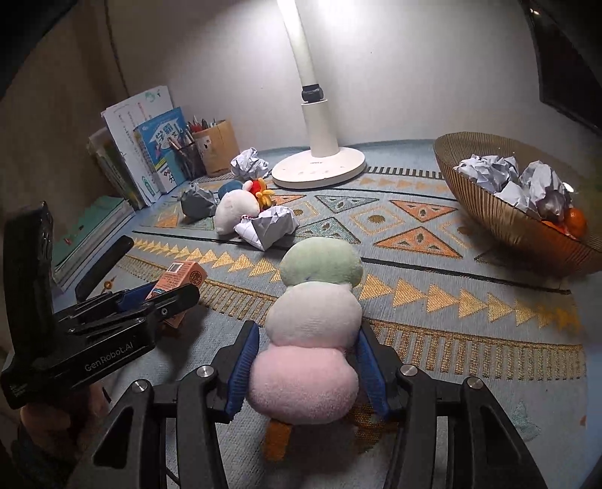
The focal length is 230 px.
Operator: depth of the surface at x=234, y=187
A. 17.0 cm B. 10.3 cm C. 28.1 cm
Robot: C
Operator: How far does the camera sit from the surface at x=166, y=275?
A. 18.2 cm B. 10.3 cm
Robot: A
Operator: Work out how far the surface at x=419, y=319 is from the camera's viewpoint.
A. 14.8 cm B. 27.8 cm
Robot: A
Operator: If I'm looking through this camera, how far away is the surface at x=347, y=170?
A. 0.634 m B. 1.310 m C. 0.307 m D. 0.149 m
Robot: C
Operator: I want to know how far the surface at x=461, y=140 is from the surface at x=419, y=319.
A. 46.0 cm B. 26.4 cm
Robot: B
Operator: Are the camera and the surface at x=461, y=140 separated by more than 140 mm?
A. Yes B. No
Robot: A
